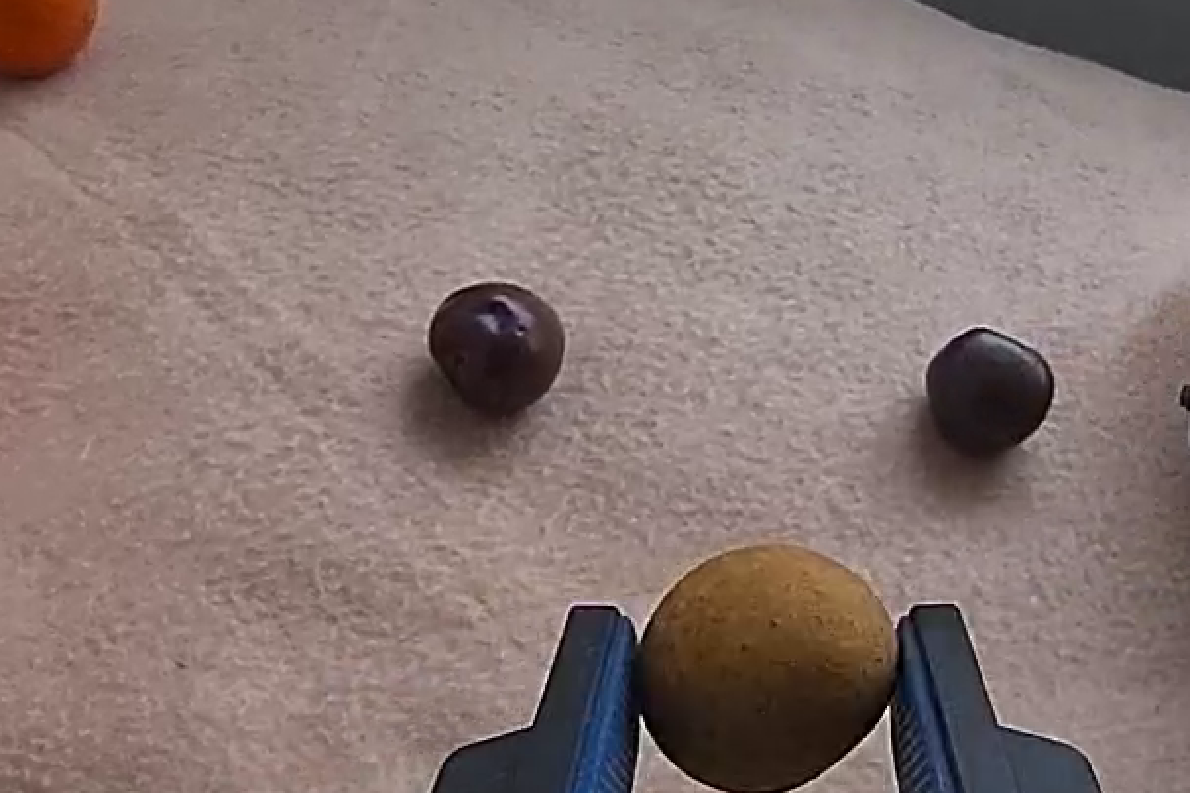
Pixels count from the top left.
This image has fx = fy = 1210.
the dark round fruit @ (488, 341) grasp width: 24mm
